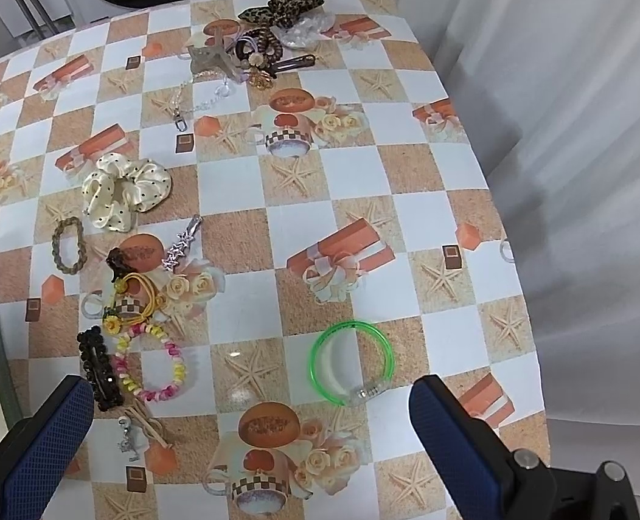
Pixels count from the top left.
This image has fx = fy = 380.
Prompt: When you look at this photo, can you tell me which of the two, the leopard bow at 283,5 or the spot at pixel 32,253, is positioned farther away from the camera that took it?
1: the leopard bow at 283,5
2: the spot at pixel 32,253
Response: 1

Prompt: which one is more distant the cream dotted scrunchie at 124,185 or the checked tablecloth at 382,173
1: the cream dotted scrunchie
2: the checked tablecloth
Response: 2

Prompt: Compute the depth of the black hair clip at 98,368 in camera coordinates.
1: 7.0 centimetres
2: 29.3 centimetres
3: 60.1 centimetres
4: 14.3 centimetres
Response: 2

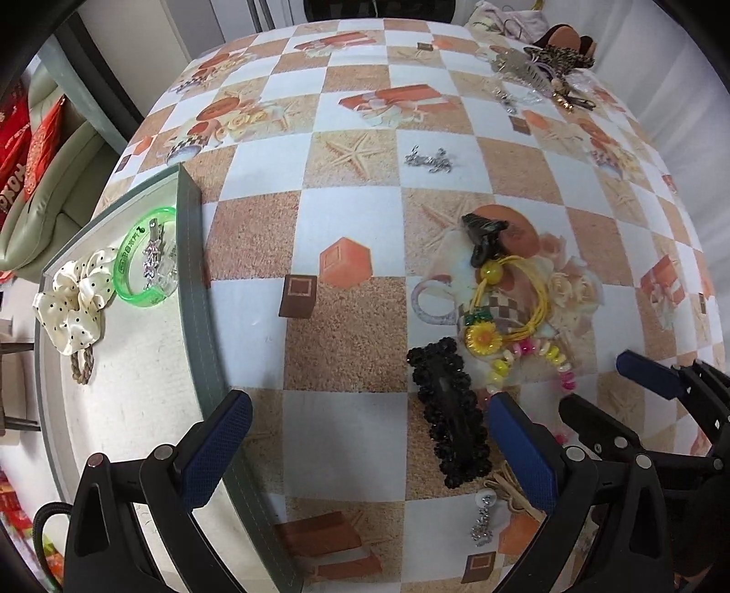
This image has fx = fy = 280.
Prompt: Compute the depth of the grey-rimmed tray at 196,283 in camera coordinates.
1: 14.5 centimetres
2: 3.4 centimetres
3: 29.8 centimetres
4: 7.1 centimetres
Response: 1

